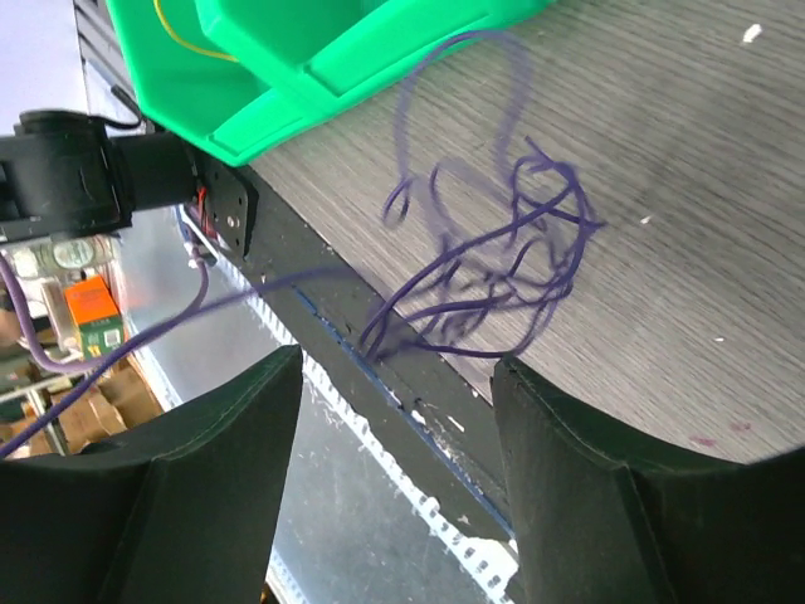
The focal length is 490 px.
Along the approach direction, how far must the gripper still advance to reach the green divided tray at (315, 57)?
13.4 cm

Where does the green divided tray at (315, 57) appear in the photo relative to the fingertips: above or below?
above

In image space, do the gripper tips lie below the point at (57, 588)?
no

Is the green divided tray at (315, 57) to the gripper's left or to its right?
left

